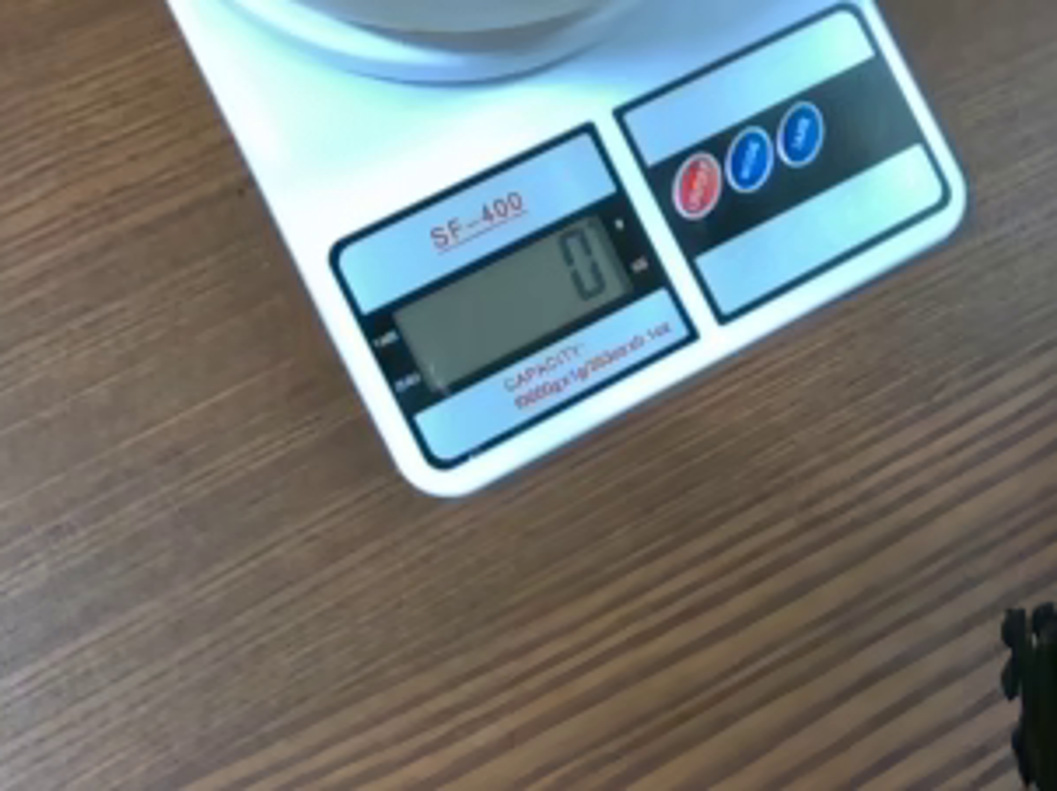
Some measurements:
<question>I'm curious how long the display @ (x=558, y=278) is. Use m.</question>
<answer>0.050 m</answer>
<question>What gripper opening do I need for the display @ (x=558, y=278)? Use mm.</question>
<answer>19 mm</answer>
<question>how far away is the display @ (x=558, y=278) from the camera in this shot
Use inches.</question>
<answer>10.1 in</answer>
